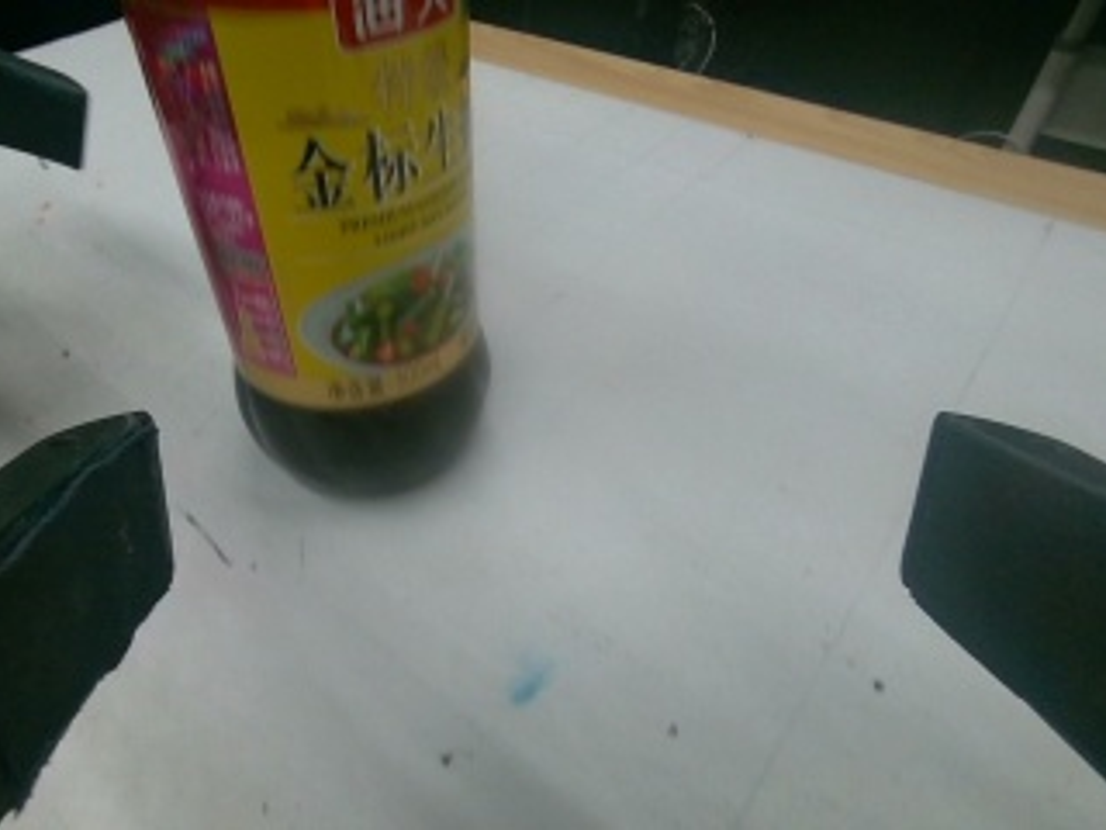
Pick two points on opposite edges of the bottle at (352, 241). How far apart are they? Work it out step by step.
Actual span ≈ 5.5 cm
Edges: (203, 250), (472, 234)
Span in pixels = √((472 - 203)² + (250 - 234)²) = 269 px
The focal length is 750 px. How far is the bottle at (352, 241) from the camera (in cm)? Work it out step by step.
Depth = focal length · actual span / span in pixels = 750 · 5.5 / 269 = 15.3 cm
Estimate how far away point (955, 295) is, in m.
0.249
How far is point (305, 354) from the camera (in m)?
0.160
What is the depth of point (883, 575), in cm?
17.3
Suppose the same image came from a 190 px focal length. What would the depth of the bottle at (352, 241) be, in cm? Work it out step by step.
Depth = focal length · actual span / span in pixels = 190 · 5.5 / 269 = 3.9 cm
